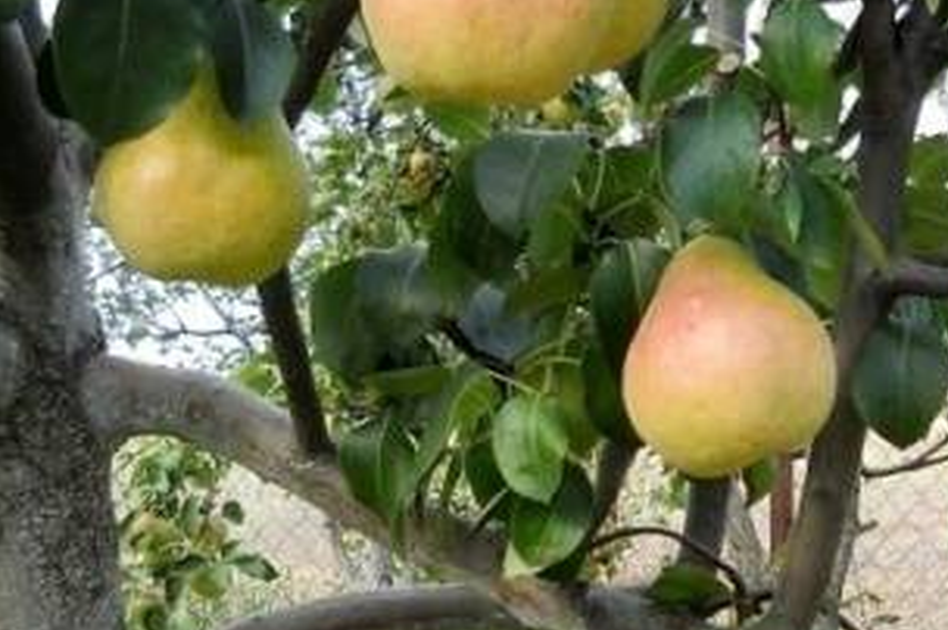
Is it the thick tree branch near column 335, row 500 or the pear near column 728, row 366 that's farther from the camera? the thick tree branch
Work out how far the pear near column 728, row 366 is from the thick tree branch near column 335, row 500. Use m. 0.3 m
